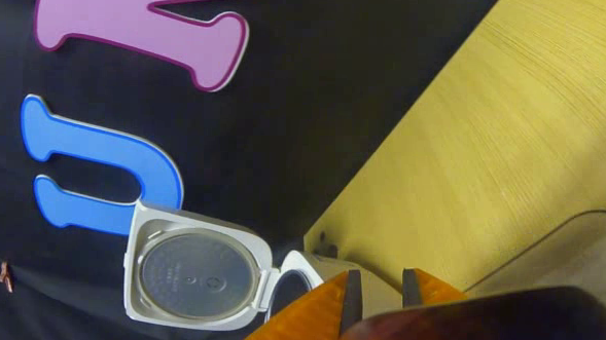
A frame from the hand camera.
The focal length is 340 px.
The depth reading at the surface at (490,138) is 39.3 centimeters.
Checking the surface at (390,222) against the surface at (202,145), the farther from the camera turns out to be the surface at (390,222).
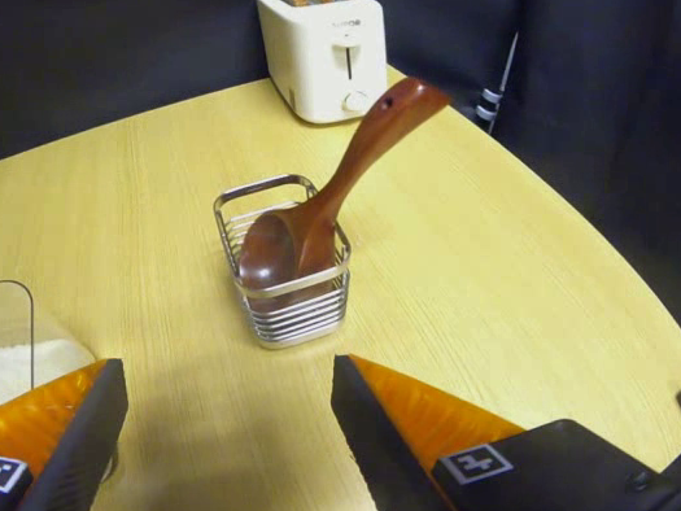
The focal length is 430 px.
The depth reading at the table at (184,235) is 39.4 centimeters.
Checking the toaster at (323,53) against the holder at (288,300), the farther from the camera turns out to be the toaster.
